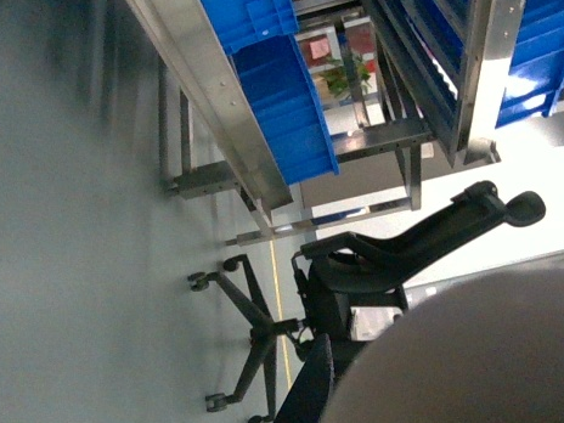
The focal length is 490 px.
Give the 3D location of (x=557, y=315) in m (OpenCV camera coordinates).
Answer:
(0.041, 0.016, 0.069)

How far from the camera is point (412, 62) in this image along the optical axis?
57.83 inches

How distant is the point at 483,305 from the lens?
7.6 cm

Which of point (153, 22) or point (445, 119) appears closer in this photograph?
point (153, 22)

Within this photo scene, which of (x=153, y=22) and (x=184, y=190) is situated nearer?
(x=153, y=22)

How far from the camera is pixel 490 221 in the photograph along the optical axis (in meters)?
1.476

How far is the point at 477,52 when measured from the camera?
1.007 m

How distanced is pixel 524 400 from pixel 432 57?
1.462 metres

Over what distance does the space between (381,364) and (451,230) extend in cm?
149.0

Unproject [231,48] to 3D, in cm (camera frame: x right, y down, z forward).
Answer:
(-9.7, -32.0, 97.8)

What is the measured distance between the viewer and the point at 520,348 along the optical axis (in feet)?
0.223

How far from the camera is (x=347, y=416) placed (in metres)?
0.076

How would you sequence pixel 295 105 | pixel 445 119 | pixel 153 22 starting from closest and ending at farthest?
pixel 153 22, pixel 295 105, pixel 445 119

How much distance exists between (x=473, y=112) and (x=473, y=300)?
1208 millimetres

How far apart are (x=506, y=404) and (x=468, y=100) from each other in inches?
46.71

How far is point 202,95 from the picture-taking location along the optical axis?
39.33 inches

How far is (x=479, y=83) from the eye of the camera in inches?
42.48
